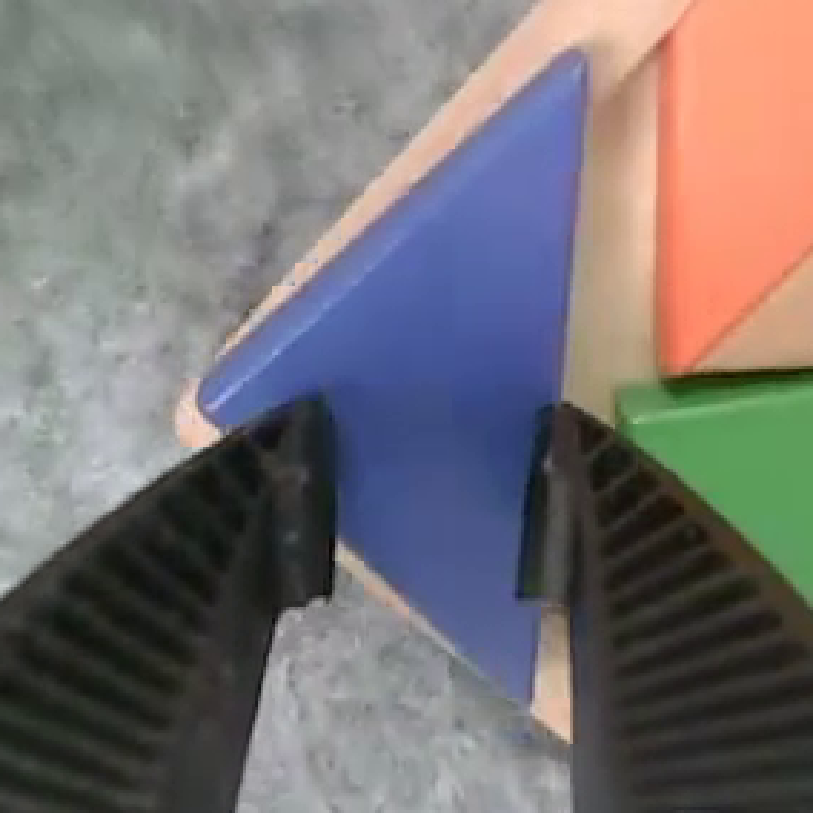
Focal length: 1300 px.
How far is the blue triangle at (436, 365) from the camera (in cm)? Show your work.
Actual size ≈ 3.3 cm
Opposite edges: (238, 345), (563, 378)
Apparent size = √((563 - 238)² + (378 - 345)²) = 327 px
Distance from the camera = focal length · actual size / apparent size = 1300 · 3.3 / 327 = 13.1 cm
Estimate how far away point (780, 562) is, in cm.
13.7
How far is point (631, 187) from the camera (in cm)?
13.0
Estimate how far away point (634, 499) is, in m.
0.11
